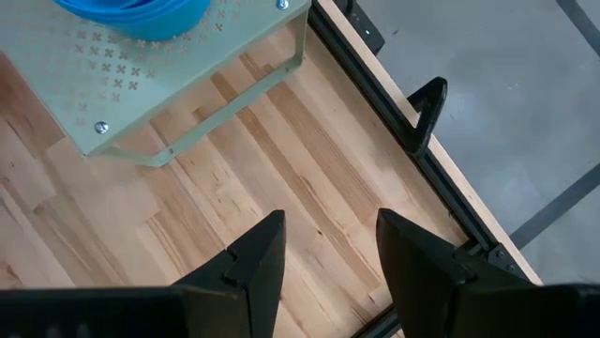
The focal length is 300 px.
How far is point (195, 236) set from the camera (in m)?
0.36

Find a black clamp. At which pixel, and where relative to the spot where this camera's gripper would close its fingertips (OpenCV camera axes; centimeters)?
(427, 113), offset (13.2, -8.4, 24.3)

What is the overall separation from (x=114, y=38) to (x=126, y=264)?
0.828ft

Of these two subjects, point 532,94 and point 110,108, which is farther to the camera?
point 532,94

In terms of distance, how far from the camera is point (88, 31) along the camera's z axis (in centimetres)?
23.4

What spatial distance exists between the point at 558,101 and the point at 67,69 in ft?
5.51

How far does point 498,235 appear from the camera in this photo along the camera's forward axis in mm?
367

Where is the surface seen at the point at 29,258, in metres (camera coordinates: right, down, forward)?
(-0.319, 0.103, 0.347)

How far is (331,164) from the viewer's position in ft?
1.24

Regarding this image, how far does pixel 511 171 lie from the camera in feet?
4.14

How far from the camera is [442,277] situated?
0.06m

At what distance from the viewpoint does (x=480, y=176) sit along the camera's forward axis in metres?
1.25

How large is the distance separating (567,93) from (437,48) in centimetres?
60.8

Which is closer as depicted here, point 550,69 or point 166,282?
point 166,282

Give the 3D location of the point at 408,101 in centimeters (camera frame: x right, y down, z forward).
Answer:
(13.3, -8.7, 38.9)

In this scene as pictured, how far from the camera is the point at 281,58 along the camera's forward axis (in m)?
0.38

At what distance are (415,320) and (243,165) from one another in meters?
0.31

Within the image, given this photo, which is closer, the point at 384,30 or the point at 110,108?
the point at 110,108
